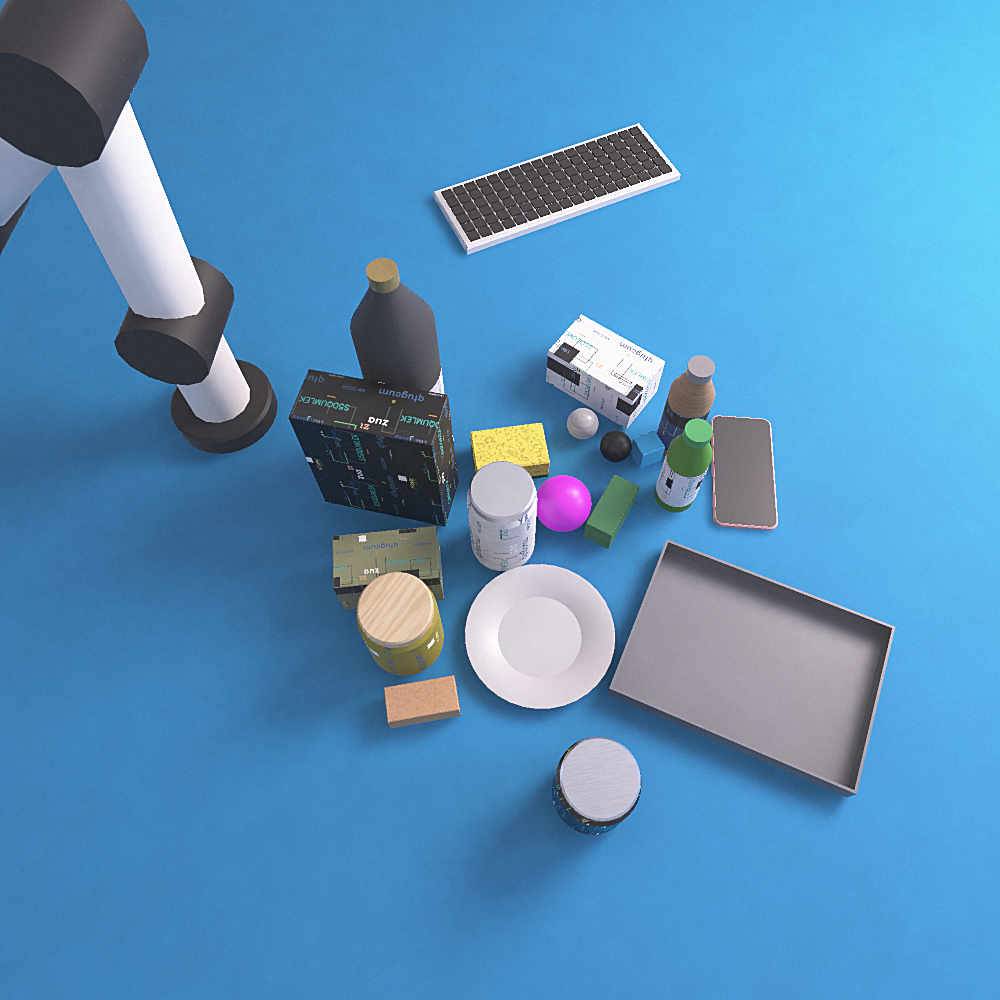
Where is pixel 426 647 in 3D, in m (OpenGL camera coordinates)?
(-0.077, -0.154, -0.845)

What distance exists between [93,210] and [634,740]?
0.733 metres

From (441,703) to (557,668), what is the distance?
136 millimetres

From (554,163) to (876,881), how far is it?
1.044 metres

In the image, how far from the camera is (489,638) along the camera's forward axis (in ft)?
2.992

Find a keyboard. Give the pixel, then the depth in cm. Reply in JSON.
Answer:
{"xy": [554, 187], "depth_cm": 122.8}

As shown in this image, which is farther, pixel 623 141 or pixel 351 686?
pixel 623 141

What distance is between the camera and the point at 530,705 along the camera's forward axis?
34.28 inches

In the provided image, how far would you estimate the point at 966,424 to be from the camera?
1.044 meters

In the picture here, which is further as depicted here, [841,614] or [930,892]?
[841,614]

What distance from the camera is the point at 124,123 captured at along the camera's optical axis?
666 mm

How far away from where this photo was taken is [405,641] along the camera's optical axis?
2.651 feet

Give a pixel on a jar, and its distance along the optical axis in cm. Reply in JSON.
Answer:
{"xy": [596, 785], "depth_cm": 74.6}

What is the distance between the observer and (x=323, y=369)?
43.21 inches

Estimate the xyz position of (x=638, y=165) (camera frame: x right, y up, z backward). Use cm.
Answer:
(21.3, 51.5, -124.7)

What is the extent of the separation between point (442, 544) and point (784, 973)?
0.560 m

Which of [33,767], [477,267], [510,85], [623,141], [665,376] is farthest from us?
[510,85]

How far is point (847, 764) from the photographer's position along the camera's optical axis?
33.46 inches

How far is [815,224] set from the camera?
1209mm
